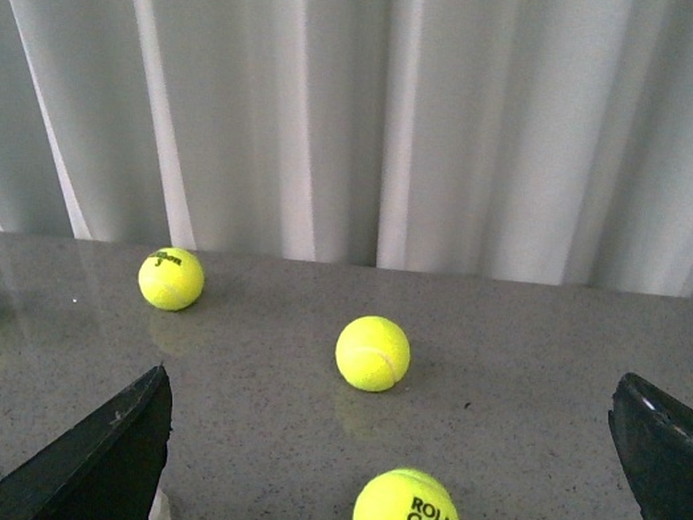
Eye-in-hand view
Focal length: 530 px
(1) Compute the depth of the spot at pixel (582, 394) in camera coordinates.
1. 12.7 in
2. 19.1 in
Solution: 2. 19.1 in
(2) Camera-to-spot at pixel (558, 309) range?
1. 23.9 in
2. 46.2 in
3. 12.4 in
4. 89.2 in
Solution: 1. 23.9 in
(3) How far does the spot at pixel (41, 238) lie from the point of view of this shot?
1. 28.2 in
2. 3.4 in
3. 6.9 in
4. 14.0 in
Solution: 1. 28.2 in
(4) Need depth of the spot at pixel (278, 190) from the camera.
1. 26.0 in
2. 38.9 in
3. 17.4 in
Solution: 1. 26.0 in
(5) What's the depth to the spot at pixel (388, 175)?
1. 24.4 in
2. 48.0 in
3. 186.4 in
4. 94.6 in
Solution: 1. 24.4 in
(6) Find the distance between the spot at pixel (388, 175) and the spot at pixel (582, 394).
1. 12.2 in
2. 46.2 in
3. 23.7 in
Solution: 1. 12.2 in
